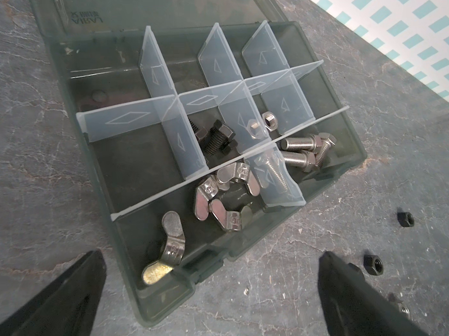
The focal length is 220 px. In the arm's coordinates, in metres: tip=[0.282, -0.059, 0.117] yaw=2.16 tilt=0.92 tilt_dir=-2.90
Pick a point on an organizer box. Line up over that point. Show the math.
Organizer box: at (129, 169)
Spot straight below the gripper: (157, 251)
Offset right in the picture ≈ -0.028 m
Offset up in the picture ≈ 0.064 m
Picture right, in the arm's axes = (cos(yaw), sin(yaw)) = (cos(2.16), sin(2.16)) = (-0.556, 0.831)
Picture up, in the arm's axes = (-sin(yaw), cos(yaw)) = (-0.831, -0.556)
Move = offset right · picture right + offset up · picture up = -0.028 · (-0.556, 0.831) + 0.064 · (-0.831, -0.556) = (-0.038, -0.059) m
New position = tip + move = (0.282, -0.059) + (-0.038, -0.059) = (0.244, -0.118) m
Length of the move = √((-0.038)² + (-0.059)²) = 0.070 m
Already lined up (within 0.02 m)? 0.070 ≥ 0.02, so no
